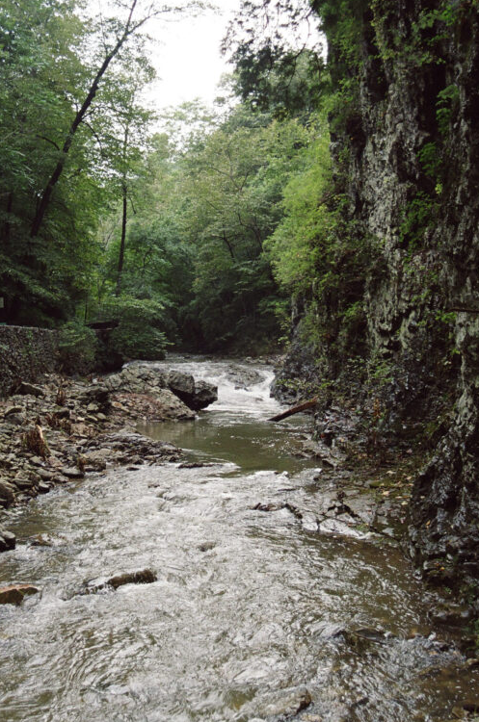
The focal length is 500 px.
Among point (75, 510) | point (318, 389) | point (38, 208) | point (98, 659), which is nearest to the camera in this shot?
point (98, 659)

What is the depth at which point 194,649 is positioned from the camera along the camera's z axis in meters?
3.35

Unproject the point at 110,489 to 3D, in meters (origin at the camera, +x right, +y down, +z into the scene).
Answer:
(-1.89, 1.87, 7.16)

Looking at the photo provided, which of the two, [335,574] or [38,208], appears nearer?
[335,574]

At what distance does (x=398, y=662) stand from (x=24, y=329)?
1243 cm

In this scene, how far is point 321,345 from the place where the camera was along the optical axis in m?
10.6

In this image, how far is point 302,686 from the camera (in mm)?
2957

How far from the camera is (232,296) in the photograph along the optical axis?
32682 millimetres

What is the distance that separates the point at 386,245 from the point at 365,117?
2.41m

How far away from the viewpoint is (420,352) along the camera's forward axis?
7.14m

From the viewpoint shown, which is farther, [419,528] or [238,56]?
[238,56]

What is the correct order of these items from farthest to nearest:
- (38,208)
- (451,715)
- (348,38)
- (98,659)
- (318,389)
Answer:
(38,208), (318,389), (348,38), (98,659), (451,715)

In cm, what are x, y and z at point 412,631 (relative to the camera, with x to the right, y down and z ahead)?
(119, 188, 351)

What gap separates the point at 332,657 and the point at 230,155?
98.8 feet

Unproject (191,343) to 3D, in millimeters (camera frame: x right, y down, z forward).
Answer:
(-3524, -1269, 36072)

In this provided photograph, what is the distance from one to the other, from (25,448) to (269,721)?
6634 millimetres

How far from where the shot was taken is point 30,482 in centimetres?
683

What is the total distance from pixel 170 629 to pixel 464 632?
2018 mm

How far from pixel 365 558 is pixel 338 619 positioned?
1090mm

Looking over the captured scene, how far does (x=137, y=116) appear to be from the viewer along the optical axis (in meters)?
19.5

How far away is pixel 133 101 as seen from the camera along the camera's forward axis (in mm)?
20204

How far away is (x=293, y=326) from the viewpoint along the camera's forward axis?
1895 centimetres

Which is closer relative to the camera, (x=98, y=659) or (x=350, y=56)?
(x=98, y=659)
